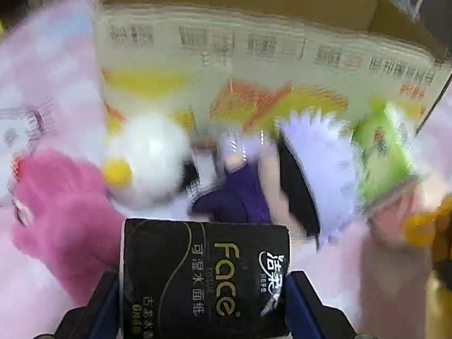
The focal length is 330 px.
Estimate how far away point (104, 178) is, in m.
0.191
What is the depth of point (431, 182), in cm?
19.9
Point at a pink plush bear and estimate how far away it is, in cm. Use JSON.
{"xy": [63, 208], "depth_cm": 17.7}
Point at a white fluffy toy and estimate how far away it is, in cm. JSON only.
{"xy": [150, 160], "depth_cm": 19.5}
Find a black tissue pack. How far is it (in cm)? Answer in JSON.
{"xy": [203, 281], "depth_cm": 11.3}
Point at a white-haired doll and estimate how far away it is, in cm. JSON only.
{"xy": [306, 176], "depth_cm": 19.1}
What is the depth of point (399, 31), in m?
0.238
